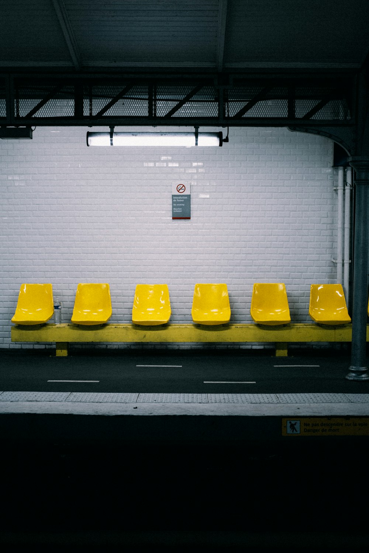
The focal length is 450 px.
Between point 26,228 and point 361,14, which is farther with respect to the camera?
point 26,228

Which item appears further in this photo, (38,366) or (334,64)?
(38,366)

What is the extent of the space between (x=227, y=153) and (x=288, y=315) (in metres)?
2.59

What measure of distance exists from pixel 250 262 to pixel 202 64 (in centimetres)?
296

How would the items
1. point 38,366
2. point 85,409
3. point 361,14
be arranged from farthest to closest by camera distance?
point 38,366 > point 361,14 > point 85,409

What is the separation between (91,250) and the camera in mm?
6902

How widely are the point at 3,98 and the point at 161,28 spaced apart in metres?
3.08

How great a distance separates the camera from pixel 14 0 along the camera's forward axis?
14.0ft

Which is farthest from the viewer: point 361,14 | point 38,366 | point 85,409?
point 38,366

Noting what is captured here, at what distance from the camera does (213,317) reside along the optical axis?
21.7ft

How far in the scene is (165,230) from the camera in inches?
270

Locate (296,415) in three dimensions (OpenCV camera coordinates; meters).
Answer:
(0.66, 0.81, 2.63)

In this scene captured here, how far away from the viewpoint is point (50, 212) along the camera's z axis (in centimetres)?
688

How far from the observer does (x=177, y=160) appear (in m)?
6.78

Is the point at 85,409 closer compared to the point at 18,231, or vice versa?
the point at 85,409

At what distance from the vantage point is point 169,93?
17.9ft

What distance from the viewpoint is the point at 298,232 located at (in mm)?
6855

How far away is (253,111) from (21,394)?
5.33 m

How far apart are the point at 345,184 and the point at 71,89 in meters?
4.19

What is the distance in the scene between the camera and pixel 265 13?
14.4 feet

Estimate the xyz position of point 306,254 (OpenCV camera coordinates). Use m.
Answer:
(1.87, -0.34, 6.88)

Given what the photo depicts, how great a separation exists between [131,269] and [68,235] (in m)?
1.09

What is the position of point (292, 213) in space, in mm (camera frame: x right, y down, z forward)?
(1637, -960, 6832)
